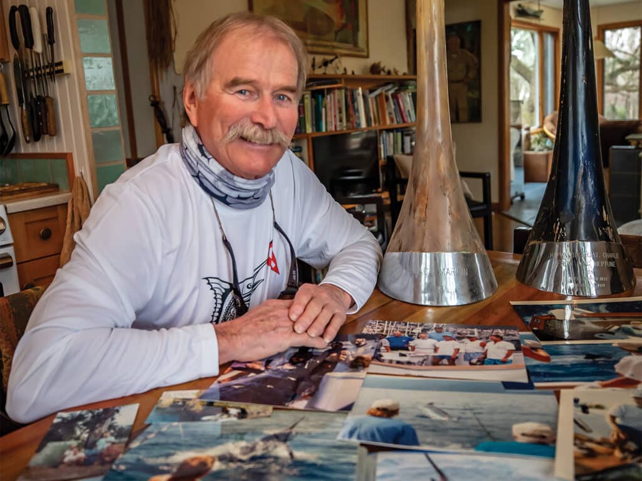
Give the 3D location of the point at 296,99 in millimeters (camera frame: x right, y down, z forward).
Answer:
(-51, -300, 1206)

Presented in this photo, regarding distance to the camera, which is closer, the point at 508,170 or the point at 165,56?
the point at 165,56

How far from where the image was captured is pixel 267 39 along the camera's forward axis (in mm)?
1085

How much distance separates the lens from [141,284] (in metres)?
0.98

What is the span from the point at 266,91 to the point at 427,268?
460mm

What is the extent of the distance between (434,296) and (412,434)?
467 millimetres

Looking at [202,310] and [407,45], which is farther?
[407,45]

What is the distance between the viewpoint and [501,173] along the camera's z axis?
21.1ft

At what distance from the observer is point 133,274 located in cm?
95

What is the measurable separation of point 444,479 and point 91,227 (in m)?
0.69

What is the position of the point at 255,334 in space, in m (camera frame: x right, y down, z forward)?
(-0.10, 0.15, 0.88)

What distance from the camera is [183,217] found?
1085mm

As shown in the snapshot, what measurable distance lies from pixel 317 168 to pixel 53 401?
137 inches

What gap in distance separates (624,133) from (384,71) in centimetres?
436

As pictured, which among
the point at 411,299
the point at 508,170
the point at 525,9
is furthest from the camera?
the point at 525,9

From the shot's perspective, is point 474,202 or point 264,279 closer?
point 264,279

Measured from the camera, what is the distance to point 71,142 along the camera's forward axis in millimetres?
2613

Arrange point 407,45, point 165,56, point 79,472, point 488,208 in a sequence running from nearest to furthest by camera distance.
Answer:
point 79,472 → point 165,56 → point 488,208 → point 407,45

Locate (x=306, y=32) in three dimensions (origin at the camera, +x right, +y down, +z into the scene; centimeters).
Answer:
(-10, -153, 417)

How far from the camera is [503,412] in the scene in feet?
2.18

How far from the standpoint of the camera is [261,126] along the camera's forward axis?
3.64ft

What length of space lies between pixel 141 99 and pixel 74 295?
292cm

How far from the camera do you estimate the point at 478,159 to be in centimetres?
660
